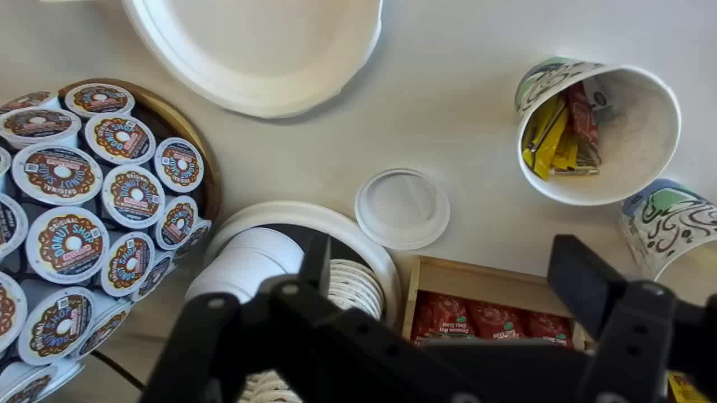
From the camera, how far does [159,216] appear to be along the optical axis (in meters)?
0.336

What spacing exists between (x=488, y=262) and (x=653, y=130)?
0.702ft

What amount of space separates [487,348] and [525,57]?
29.5 cm

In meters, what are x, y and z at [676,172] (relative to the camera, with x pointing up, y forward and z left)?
(0.027, 0.352, -0.270)

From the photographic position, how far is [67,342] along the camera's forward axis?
0.271 meters

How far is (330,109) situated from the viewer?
37.5 cm

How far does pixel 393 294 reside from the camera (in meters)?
0.432

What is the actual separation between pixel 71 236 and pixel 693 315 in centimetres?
32.3

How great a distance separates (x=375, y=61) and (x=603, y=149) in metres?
0.188

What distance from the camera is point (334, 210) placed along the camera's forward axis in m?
0.429

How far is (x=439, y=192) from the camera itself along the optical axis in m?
0.393

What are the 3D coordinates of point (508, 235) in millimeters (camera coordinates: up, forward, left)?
(-32, 409, -146)

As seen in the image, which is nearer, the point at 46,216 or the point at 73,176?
the point at 46,216

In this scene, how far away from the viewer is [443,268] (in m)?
0.429

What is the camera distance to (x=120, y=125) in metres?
0.333

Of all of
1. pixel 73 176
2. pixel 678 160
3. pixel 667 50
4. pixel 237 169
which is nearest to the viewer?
pixel 73 176

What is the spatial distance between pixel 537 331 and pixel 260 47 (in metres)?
0.358

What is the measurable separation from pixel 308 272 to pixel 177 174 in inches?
11.10

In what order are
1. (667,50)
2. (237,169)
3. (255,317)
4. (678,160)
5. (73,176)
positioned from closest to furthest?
(255,317) < (73,176) < (667,50) < (678,160) < (237,169)

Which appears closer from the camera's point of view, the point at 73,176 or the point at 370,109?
the point at 73,176

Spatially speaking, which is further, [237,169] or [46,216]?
[237,169]

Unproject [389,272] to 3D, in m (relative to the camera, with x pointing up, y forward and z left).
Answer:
(-0.072, 0.427, -0.028)

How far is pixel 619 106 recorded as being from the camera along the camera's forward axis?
0.280 metres
